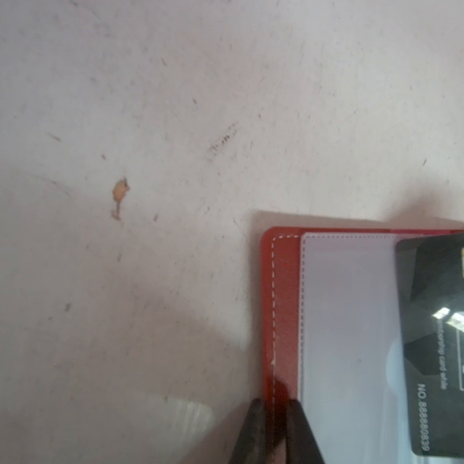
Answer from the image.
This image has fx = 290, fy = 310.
If the photo were flipped vertically, which side would the holder near (346, 336) be on, left or right? Right
To centre the holder near (346, 336) by trimming the frame, which side should I trim, left or right? Left
